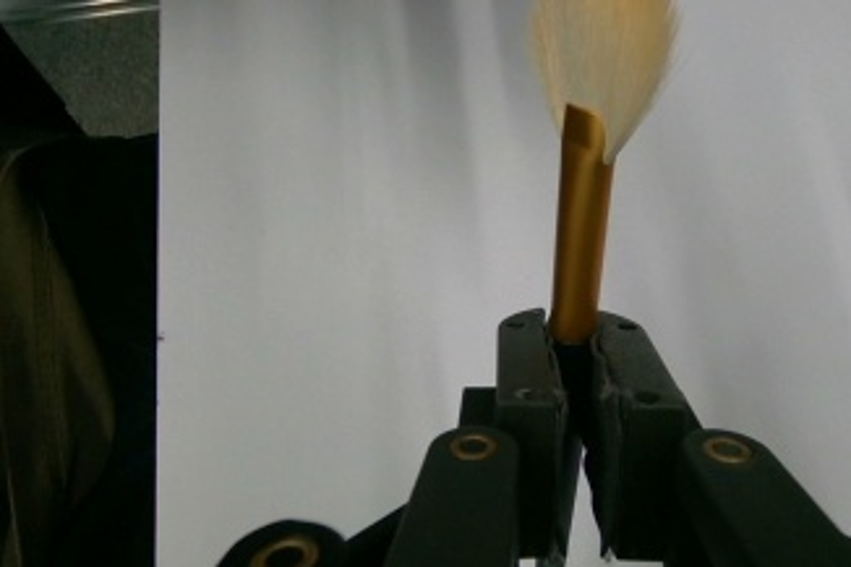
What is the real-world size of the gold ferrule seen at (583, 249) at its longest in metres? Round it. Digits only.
0.04
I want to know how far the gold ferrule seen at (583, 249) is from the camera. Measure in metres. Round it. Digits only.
0.09
